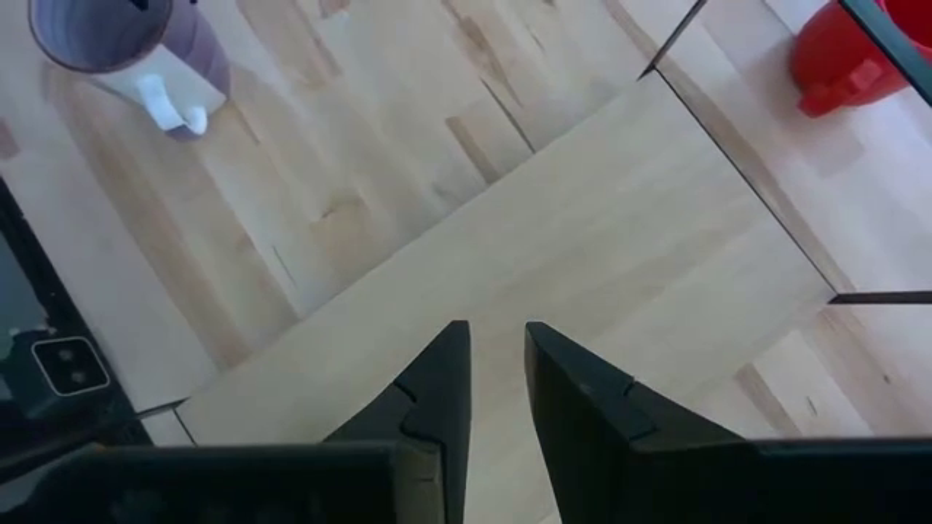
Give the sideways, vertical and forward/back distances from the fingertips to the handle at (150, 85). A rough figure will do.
0.21 meters to the left, 0.06 meters up and 0.22 meters forward
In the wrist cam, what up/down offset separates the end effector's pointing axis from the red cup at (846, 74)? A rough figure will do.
0.06 meters up
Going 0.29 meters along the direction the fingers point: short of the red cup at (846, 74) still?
no
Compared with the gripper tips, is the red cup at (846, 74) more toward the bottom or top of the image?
top
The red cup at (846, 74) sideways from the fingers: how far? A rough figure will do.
0.24 meters to the right
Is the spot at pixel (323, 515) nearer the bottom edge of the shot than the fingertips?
yes
